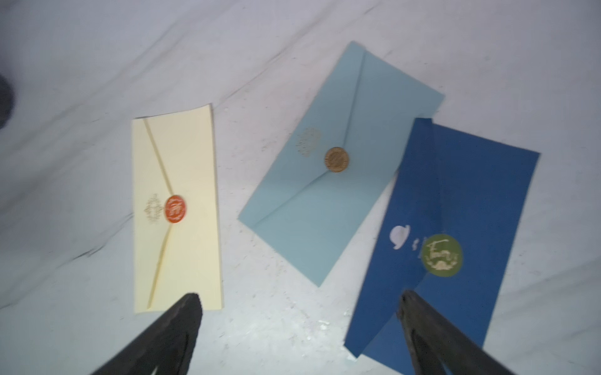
In the frame, is the cream envelope near (176, 222) to the right or to the left of the light blue envelope near (307, 207)?
=> Left
Going by the photo, to move the light blue envelope near (307, 207) to where the dark blue envelope near (460, 190) is, would you go right or left?
=> Right
Does a forward translation of 3 in carry the gripper's fingertips past the point level with the dark blue envelope near (460, 190)? (yes/no)
=> No
